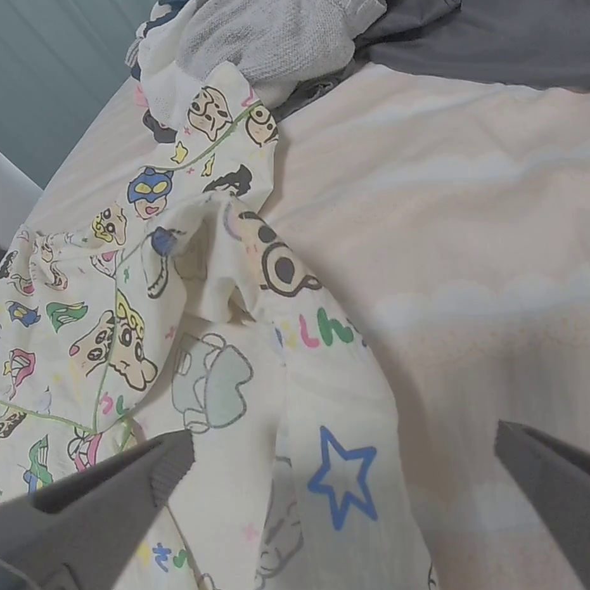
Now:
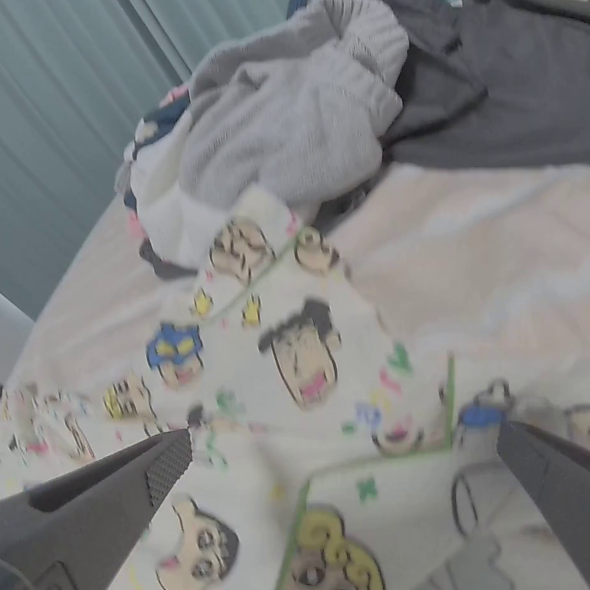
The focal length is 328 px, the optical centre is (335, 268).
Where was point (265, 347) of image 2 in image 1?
[210, 186]
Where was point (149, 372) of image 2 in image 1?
[128, 206]
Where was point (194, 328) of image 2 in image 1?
[170, 172]
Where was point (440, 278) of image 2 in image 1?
[359, 153]
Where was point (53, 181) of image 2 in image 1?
[75, 57]
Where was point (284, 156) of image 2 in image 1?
[262, 41]
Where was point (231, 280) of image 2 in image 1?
[203, 136]
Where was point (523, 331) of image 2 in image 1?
[402, 197]
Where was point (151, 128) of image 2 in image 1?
[164, 10]
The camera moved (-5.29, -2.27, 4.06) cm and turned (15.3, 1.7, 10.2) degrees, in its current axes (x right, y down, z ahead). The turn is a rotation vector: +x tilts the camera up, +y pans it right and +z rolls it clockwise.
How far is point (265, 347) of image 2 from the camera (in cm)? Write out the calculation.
Same point in image 1: (210, 186)
Lens distortion: too large to triangulate
Depth by eye ≈ 15.7 cm
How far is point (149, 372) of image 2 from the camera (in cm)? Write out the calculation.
Same point in image 1: (128, 206)
Lens distortion: too large to triangulate
Depth by eye ≈ 17.7 cm
